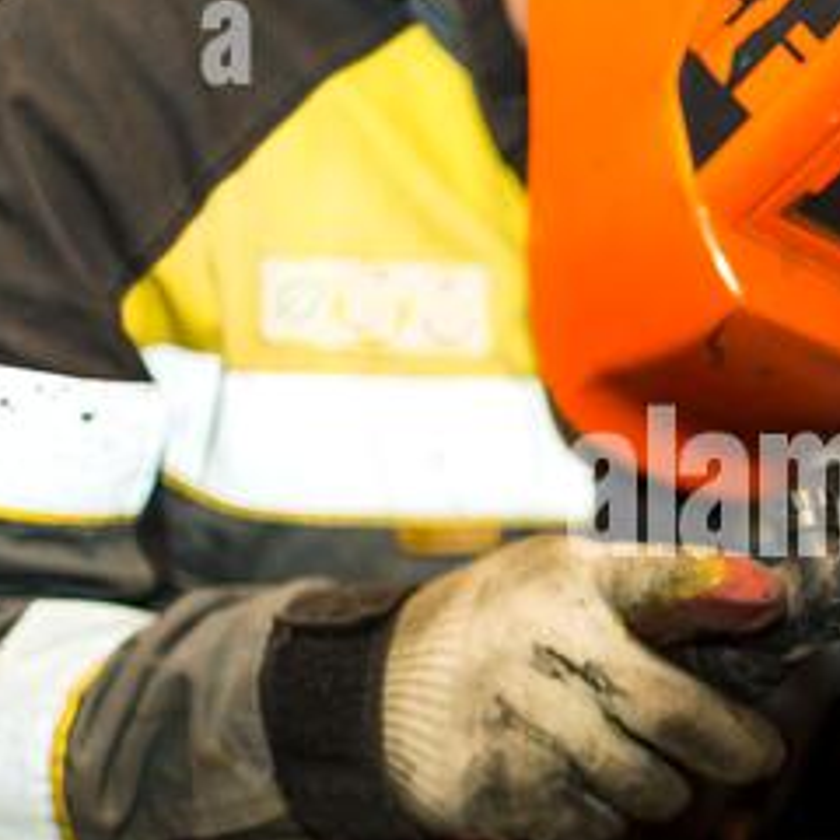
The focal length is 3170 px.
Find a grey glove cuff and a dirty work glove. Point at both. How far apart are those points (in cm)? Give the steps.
Grey glove cuff: pixel (334, 715), depth: about 123.9 cm
Dirty work glove: pixel (530, 698), depth: about 122.2 cm
Difference in the image plane: about 7.8 cm
Depth difference = 123.9 - 122.2 = 1.7 cm
Straight-line distance = sqrt(difference in the image plane^2 + depth difference^2) = sqrt(7.8^2 + 1.7^2) = 8.0 cm
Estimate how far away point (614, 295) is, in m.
1.262
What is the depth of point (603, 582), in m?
1.213
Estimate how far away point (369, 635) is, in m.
1.251
